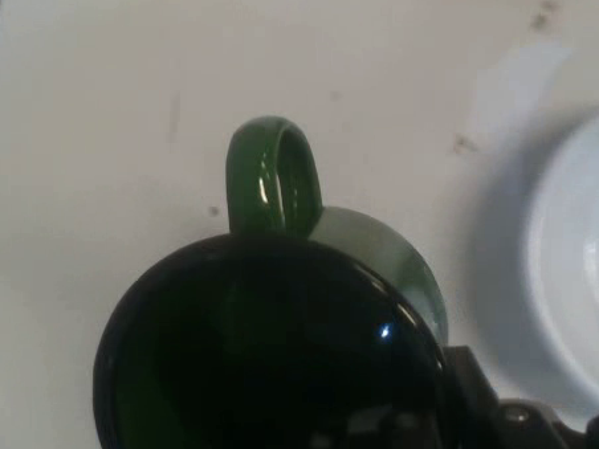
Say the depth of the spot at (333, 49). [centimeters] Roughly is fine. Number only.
41
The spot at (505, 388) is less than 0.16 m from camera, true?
No.
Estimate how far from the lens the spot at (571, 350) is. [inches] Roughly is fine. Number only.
13
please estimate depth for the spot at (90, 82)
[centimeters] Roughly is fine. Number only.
44
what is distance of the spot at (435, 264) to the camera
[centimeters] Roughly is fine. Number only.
39
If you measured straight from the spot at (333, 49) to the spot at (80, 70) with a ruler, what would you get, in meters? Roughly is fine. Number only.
0.14
